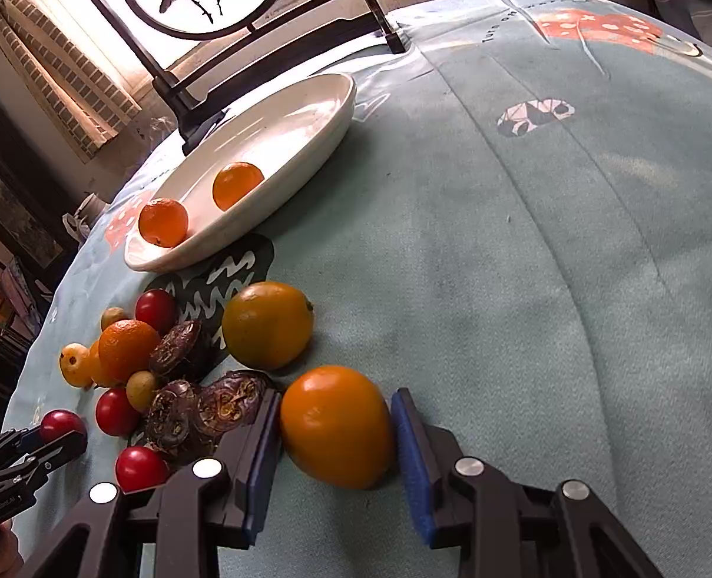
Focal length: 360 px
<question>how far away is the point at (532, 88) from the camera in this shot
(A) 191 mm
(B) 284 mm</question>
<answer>(A)</answer>
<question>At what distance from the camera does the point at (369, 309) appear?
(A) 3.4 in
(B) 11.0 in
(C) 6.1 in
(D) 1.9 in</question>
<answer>(C)</answer>
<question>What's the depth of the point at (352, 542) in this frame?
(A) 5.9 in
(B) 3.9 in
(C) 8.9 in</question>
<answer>(B)</answer>
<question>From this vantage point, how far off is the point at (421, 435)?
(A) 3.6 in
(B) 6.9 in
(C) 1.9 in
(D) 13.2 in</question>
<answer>(A)</answer>
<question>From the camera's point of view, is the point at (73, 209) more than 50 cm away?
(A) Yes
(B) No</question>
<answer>(A)</answer>
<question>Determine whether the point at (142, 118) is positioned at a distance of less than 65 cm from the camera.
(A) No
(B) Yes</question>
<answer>(A)</answer>
